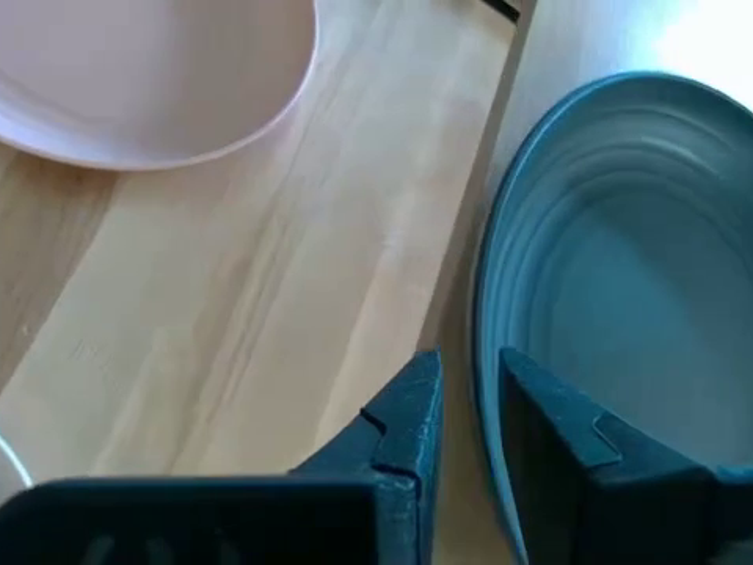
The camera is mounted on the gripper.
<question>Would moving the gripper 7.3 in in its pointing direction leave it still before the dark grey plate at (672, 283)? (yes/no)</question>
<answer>No</answer>
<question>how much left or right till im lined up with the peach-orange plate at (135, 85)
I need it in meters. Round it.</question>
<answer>Left by 0.16 m</answer>
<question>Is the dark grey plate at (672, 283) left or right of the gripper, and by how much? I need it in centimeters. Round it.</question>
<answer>Right by 8 cm</answer>
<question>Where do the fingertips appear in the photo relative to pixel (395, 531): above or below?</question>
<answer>Above</answer>
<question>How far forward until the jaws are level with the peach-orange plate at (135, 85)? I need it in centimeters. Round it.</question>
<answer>18 cm</answer>
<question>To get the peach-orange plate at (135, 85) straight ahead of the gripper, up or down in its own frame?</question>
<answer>Up</answer>
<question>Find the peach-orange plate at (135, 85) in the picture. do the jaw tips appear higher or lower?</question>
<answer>Lower</answer>
